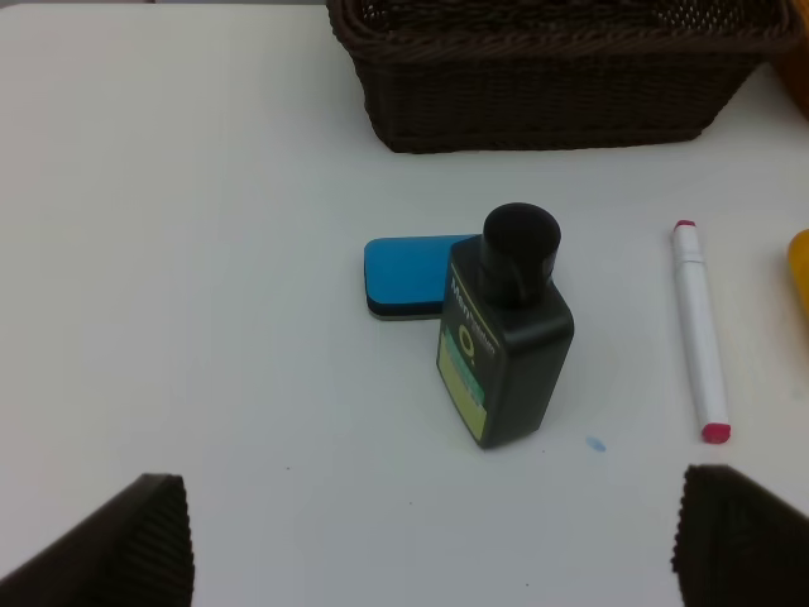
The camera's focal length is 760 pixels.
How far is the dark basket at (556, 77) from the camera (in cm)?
48.5
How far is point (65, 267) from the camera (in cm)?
45.3
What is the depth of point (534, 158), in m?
0.53
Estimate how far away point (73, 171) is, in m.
0.50
